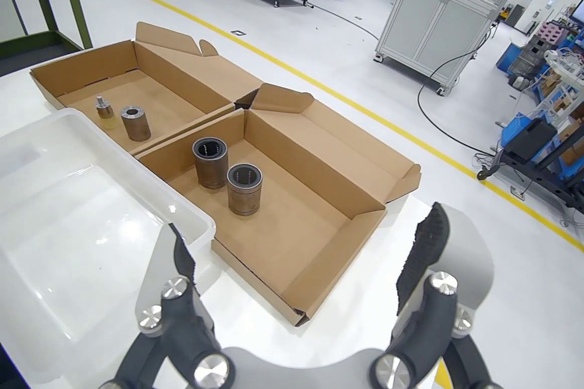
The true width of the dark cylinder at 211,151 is 5 cm.
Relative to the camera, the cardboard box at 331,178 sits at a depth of 43 cm.
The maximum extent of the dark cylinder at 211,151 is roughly 8 cm.
